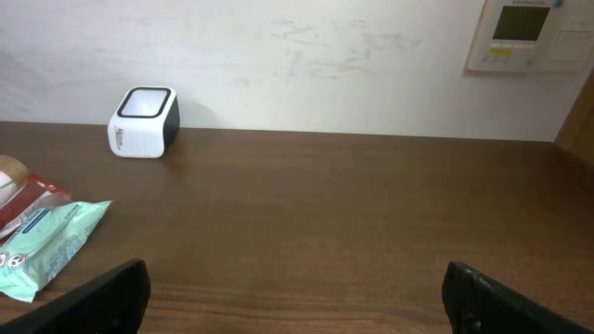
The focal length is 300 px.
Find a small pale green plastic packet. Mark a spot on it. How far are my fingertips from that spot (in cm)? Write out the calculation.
Where the fingertips would meet: at (293, 276), depth: about 9.5 cm
Small pale green plastic packet: at (48, 239), depth: about 28.1 cm
Ahead = object depth - fingertip depth = 28.1 - 9.5 = 18.6 cm
Right of the fingertips: about -23.1 cm
Down from the fingertips: about 3.5 cm
Distance = sqrt(ahead^2 + right^2 + down^2) = sqrt(18.6^2 + (-23.1)^2 + 3.5^2) = 29.9 cm
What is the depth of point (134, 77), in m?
0.582
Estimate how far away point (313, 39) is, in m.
0.550
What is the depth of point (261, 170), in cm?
48.8
